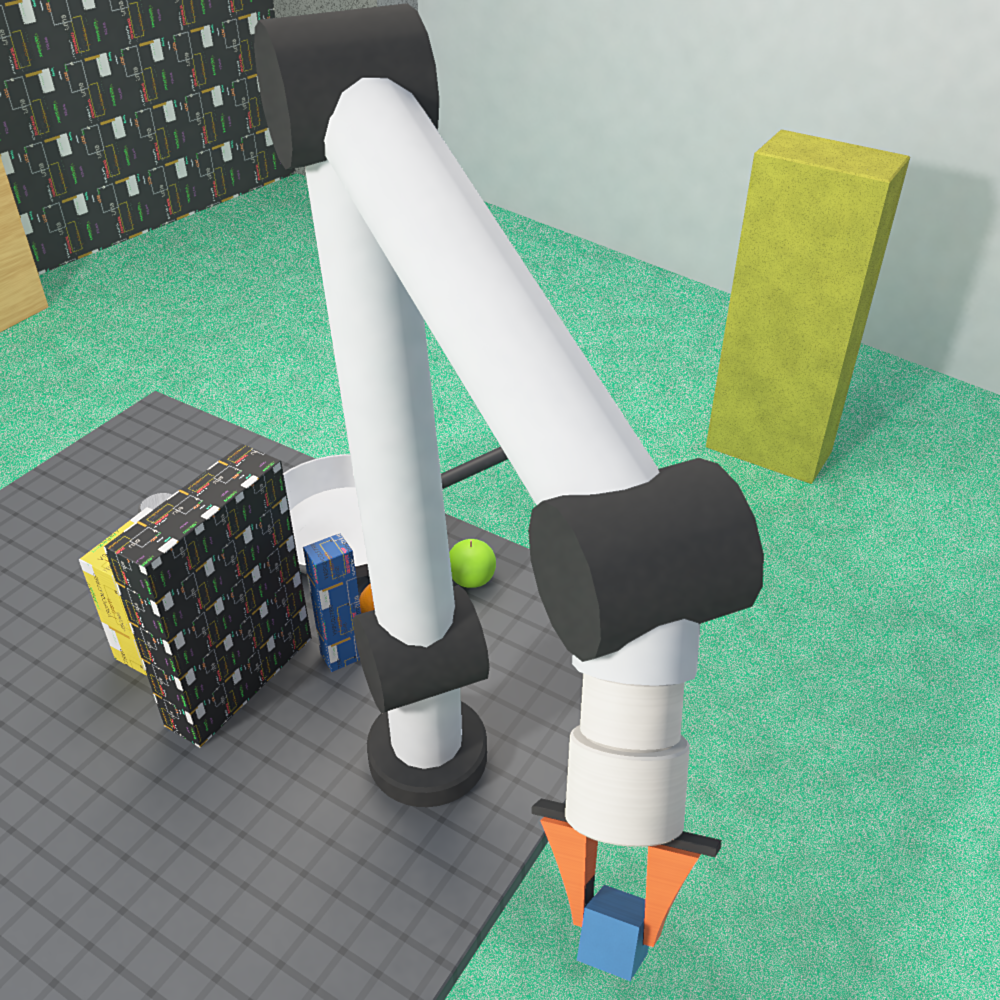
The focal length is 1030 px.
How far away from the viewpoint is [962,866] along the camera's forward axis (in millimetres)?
1837

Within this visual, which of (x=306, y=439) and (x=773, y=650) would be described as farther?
(x=306, y=439)

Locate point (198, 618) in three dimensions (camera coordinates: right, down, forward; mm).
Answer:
(-317, 124, 1077)

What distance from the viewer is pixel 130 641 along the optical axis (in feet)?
3.969

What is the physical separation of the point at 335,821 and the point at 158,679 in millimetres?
246

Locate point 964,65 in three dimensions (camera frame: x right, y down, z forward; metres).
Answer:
(1.178, -1.102, 2.602)

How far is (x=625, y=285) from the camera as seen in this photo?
3.461 m

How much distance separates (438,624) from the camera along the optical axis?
0.982m

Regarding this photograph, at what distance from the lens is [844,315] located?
234.5 centimetres

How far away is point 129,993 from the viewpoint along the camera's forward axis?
3.130 feet

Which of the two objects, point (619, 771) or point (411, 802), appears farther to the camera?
point (411, 802)

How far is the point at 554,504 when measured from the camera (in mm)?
606

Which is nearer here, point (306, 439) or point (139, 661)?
point (139, 661)

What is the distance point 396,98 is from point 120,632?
2.496ft

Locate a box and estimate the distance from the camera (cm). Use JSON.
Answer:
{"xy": [214, 591], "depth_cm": 108.5}

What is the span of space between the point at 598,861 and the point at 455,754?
847 mm

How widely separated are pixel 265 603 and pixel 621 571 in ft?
2.258

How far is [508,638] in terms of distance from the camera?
1291 mm
